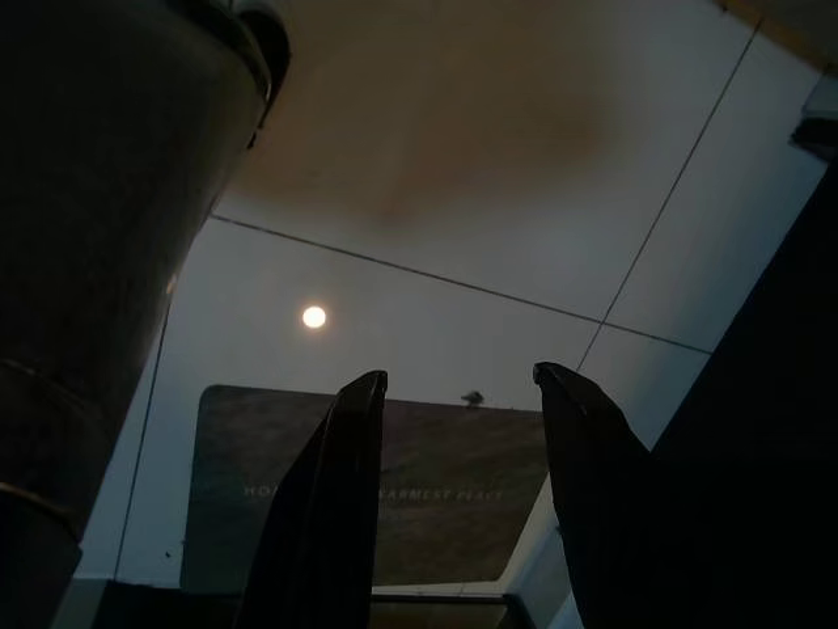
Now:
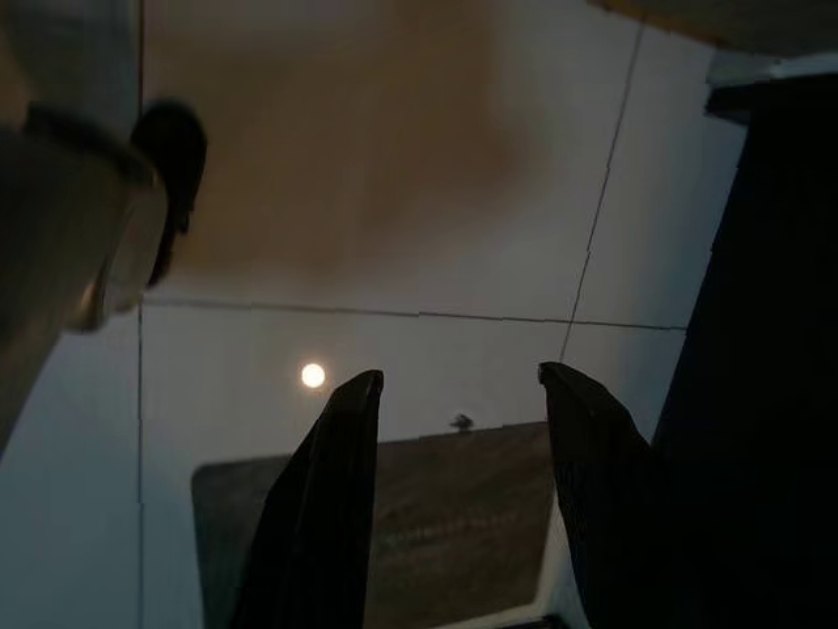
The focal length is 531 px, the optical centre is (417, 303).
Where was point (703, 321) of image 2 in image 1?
[730, 350]
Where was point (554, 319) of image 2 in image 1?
[587, 316]
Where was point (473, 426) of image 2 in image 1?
[483, 403]
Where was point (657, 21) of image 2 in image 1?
[771, 33]
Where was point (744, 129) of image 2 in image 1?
[825, 165]
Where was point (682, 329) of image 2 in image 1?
[707, 353]
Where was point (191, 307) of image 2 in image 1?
[238, 227]
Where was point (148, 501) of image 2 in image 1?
[156, 408]
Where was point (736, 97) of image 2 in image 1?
[828, 131]
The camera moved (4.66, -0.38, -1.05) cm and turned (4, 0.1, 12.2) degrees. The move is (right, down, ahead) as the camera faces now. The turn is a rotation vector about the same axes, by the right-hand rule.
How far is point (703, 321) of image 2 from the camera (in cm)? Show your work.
Match in image 1: (730, 350)
Lens distortion: small
With the camera's turn undone = (730, 350) rotated by (-4, -0.1, -12.2) degrees = (737, 320)
Disparity in x = 737 − 703 = 34 px
Pixels from centre = 737 − 417 = 320 px
Depth = (focal length × move right − pixels from centre × move ahead) / disparity = (531 × 4.66 − 320 × (-1.05)) / 34 = (2474.46 − (-336)) / 34 = 2810.46 / 34 = 82.7 cm
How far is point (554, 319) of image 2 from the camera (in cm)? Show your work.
Match in image 1: (587, 316)
Lens distortion: small
With the camera's turn undone = (587, 316) rotated by (-4, -0.1, -12.2) degrees = (589, 317)
Disparity in x = 589 − 554 = 35 px
Pixels from centre = 589 − 417 = 172 px
Depth = (focal length × move right − pixels from centre × move ahead) / disparity = (531 × 4.66 − 172 × (-1.05)) / 35 = (2474.46 − (-180.6)) / 35 = 2655.06 / 35 = 75.9 cm
